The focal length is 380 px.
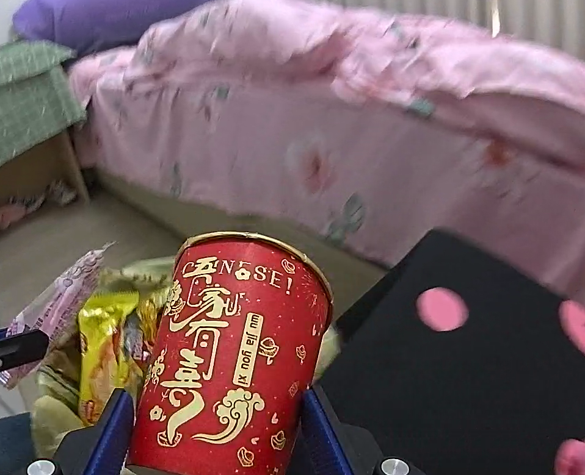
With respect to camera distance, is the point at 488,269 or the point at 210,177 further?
the point at 210,177

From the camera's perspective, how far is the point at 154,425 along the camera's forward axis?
9.2 cm

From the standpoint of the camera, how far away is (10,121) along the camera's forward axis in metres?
1.15

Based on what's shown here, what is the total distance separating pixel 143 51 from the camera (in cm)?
90.9

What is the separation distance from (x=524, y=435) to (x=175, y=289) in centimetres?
23.5

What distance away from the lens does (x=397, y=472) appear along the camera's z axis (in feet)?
0.23

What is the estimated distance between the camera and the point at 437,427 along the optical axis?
197 millimetres

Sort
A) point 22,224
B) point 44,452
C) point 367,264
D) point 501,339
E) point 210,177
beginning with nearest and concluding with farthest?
point 44,452, point 501,339, point 367,264, point 210,177, point 22,224

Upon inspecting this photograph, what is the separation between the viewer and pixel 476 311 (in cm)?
27.9

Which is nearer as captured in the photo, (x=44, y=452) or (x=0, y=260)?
(x=44, y=452)

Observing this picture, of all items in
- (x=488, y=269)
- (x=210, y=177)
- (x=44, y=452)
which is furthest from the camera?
(x=210, y=177)

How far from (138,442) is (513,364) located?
26.1 cm

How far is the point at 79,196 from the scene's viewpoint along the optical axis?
1.61 metres

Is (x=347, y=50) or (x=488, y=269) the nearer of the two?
(x=488, y=269)

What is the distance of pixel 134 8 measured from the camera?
154.9cm

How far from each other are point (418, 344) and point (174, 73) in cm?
84.2

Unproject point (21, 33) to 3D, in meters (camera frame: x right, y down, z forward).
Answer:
(-1.175, -1.052, 1.251)

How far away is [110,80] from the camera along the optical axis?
1.16m

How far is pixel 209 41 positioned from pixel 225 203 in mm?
391

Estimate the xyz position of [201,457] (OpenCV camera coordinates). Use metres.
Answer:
(-0.023, 0.058, 0.086)

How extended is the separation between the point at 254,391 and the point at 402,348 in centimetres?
17.2

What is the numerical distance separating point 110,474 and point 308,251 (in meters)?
0.69

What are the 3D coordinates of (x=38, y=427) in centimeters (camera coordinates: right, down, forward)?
(-17.3, 12.9, 19.3)
